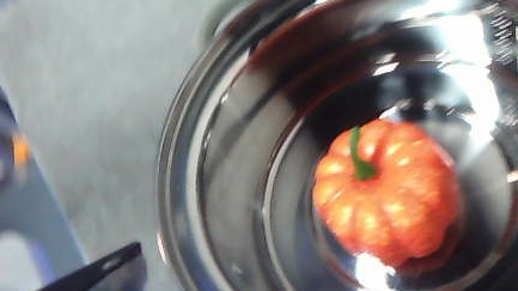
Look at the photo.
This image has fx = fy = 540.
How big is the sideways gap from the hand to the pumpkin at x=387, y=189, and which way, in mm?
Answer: Maybe 26 millimeters right.
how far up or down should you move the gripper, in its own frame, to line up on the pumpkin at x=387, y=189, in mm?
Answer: Move the gripper 44 millimeters down.
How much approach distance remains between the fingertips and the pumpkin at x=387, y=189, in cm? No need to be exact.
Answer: It's 13 centimeters.
